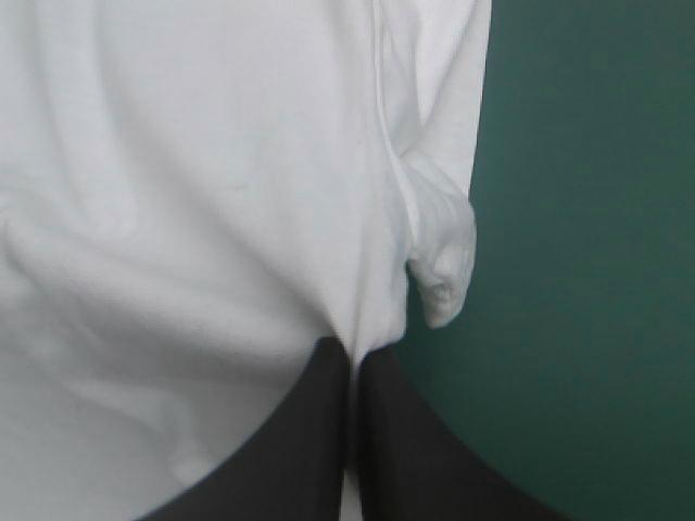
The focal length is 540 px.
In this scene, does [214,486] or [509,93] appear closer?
[214,486]

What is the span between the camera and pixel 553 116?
256 mm

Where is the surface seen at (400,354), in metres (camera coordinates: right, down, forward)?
(0.027, 0.059, 0.266)

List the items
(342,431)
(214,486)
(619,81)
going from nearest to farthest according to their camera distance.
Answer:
(214,486) < (342,431) < (619,81)

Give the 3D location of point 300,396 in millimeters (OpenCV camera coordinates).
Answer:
(-8, 27, 91)

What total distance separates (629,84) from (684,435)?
16.9 cm

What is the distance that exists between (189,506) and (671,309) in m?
0.260

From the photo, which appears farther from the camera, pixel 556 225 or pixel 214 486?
pixel 556 225

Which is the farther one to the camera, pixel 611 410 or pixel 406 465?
pixel 611 410

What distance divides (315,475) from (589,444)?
0.238 m

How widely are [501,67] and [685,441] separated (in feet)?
0.653

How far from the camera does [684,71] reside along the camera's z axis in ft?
0.823

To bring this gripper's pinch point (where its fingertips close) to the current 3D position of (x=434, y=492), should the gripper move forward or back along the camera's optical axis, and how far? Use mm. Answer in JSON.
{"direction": "back", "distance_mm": 58}

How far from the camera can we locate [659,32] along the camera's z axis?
25.0 cm

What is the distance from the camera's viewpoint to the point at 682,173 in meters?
0.253

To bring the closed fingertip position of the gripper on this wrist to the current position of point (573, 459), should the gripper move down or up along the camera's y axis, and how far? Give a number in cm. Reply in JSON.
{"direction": "down", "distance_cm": 7.7}

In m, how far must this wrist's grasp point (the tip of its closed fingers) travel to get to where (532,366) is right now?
0.169

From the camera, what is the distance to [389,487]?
0.225 ft

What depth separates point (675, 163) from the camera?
25.3 cm

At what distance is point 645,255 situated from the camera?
256 mm

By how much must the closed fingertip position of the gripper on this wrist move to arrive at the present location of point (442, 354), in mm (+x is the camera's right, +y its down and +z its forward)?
(46, 27, 143)

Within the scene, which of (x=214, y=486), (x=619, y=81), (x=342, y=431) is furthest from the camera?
(x=619, y=81)

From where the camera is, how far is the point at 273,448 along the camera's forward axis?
0.076 metres

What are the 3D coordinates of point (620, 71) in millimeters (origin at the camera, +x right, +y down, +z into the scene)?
(128, -77, 253)

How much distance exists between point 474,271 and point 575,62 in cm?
10.9

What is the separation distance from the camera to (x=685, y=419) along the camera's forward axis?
258 mm

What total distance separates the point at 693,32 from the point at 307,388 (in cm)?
25.8
